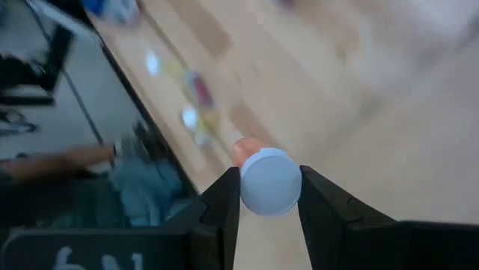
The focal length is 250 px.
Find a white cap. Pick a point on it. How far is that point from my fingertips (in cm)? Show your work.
Where the fingertips would meet: at (266, 178), depth ≈ 10.9 cm
White cap: at (270, 169), depth ≈ 9.8 cm
Ahead = object depth - fingertip depth = 9.8 - 10.9 = -1.1 cm
Right of the fingertips ≈ 0.1 cm
Down from the fingertips ≈ -0.5 cm
Distance = √(ahead² + right² + down²) = √((-1.1)² + 0.1² + (-0.5)²) = 1.2 cm
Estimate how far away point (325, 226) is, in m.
0.075
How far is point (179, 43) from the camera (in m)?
0.435
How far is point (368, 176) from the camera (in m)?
0.248
